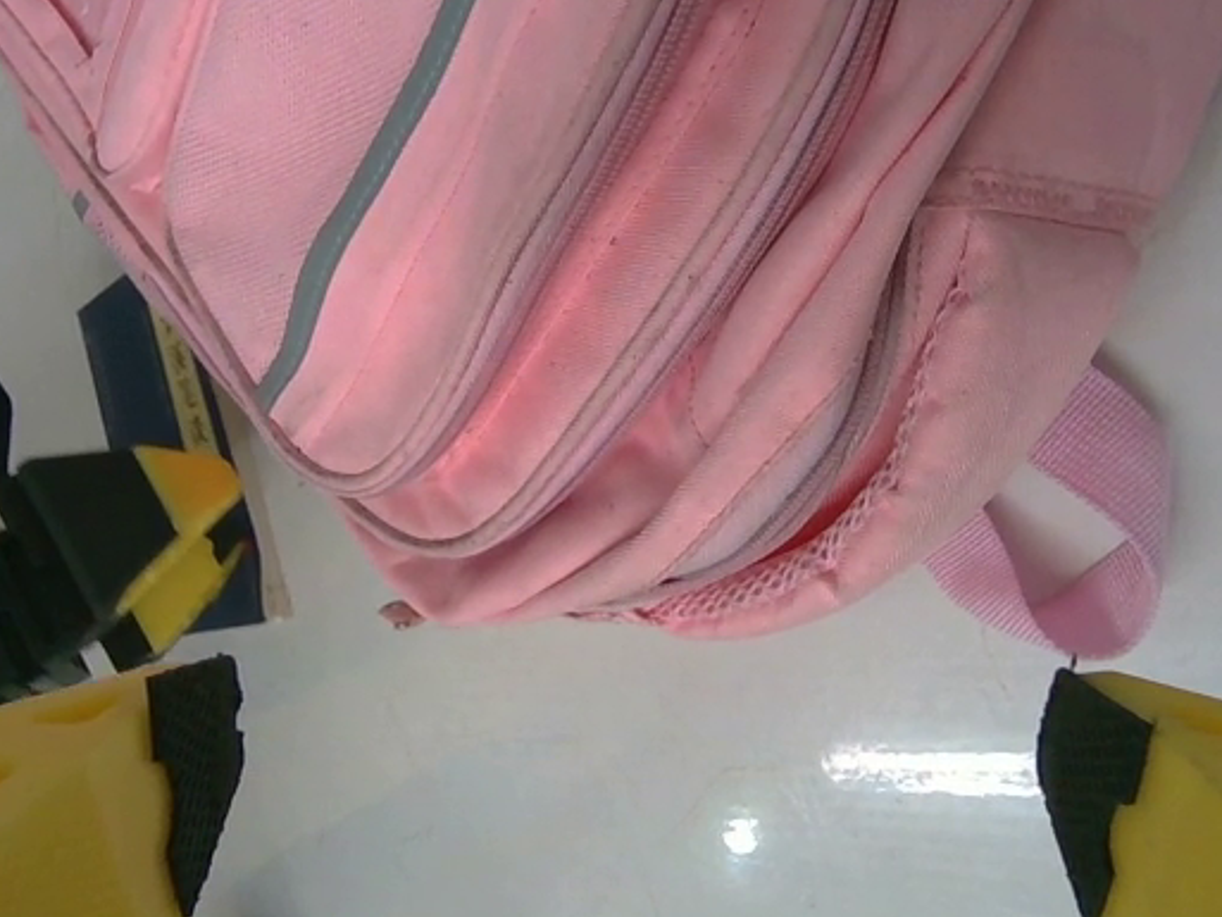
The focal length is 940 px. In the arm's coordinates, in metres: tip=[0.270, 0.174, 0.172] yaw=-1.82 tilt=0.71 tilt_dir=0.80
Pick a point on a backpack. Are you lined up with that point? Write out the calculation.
Backpack: pixel (656, 167)
Spot straight below the gripper: (977, 494)
Offset right in the picture ≈ -0.061 m
Offset up in the picture ≈ 0.063 m
Picture right, in the arm's axes = (cos(yaw), sin(yaw)) = (cos(-1.82), sin(-1.82)) = (-0.247, -0.969)
Picture up, in the arm's axes = (-sin(yaw), cos(yaw)) = (0.969, -0.247)
Move = offset right × picture right + offset up × picture up = -0.061 × (-0.247, -0.969) + 0.063 × (0.969, -0.247) = (0.076, 0.044) m
New position = tip + move = (0.270, 0.174) + (0.076, 0.044) = (0.346, 0.218) m
Length of the move = √(0.076² + 0.044²) = 0.088 m
Lined up (within 0.02 m)? 0.088 ≥ 0.02, so no
